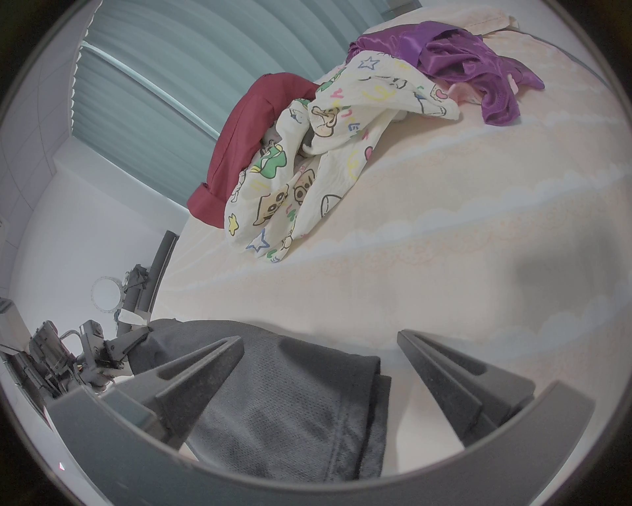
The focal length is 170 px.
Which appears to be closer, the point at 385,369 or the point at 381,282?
the point at 385,369

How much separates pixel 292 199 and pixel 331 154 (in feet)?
0.198

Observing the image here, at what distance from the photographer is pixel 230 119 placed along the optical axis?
0.184 metres

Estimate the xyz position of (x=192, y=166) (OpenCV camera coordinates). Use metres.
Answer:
(-1.416, -0.994, 1.563)

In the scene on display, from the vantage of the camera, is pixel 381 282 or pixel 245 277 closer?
pixel 381 282

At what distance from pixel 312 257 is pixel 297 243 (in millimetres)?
28

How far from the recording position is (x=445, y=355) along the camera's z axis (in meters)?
0.056

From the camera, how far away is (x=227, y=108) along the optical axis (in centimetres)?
105.8

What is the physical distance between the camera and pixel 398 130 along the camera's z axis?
14.4 cm

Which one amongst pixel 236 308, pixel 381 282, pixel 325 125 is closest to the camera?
pixel 381 282

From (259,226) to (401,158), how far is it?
0.481ft

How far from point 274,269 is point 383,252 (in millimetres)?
108

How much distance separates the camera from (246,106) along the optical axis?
0.174 m

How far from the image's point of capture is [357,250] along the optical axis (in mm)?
122

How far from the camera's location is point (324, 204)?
15.0cm

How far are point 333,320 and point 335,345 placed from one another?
0.016 m

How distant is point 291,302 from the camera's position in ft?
0.461

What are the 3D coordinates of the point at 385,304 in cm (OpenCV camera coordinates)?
(4.1, 3.0, 9.4)

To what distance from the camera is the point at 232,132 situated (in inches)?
7.43

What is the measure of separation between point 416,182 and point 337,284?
0.319 ft

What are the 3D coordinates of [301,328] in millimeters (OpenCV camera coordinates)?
(-10, 57, 123)

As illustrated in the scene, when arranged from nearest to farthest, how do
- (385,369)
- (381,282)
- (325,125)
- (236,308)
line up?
(385,369) → (381,282) → (325,125) → (236,308)
